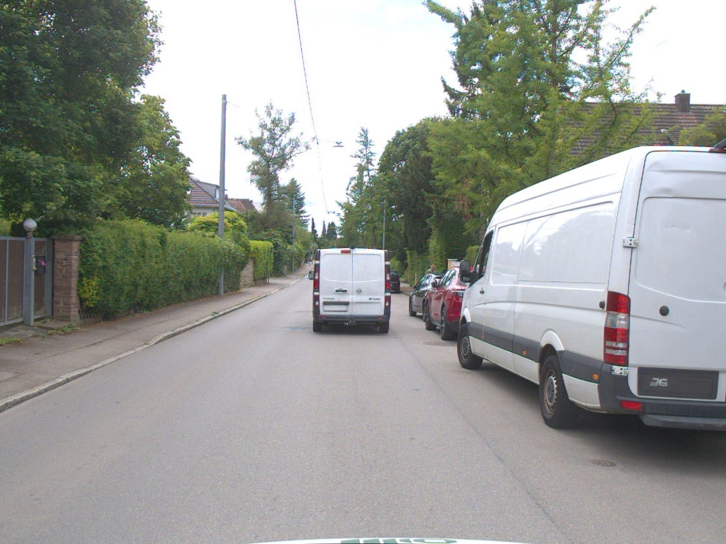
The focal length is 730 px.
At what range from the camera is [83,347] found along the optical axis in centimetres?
1343

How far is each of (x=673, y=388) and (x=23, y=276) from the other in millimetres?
12453

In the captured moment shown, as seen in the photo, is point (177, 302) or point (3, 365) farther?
point (177, 302)

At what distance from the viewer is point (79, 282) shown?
1593 centimetres

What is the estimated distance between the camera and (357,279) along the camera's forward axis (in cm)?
1656

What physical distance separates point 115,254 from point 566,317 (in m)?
12.7

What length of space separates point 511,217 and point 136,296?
41.3 feet

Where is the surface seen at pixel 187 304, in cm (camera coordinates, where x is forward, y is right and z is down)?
(2586, -621, 110)

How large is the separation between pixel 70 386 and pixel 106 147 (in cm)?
930

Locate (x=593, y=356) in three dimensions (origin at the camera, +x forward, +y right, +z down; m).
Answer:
(6.57, 2.06, 0.72)

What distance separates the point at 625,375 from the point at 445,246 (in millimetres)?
35649

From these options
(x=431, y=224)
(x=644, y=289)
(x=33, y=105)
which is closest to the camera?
(x=644, y=289)

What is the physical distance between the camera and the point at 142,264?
19606mm

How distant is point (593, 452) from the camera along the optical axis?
6.38 m

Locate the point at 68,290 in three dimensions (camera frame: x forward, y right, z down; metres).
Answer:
(15.57, -6.27, 0.38)

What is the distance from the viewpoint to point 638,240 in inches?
238

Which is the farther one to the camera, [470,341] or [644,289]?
[470,341]

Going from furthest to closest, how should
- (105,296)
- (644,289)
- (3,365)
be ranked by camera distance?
(105,296) → (3,365) → (644,289)

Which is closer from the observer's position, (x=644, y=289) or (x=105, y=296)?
(x=644, y=289)

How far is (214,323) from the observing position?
2014 centimetres

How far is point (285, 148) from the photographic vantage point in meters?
76.2

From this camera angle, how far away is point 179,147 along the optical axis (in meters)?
38.4

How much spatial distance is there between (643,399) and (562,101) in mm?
20760
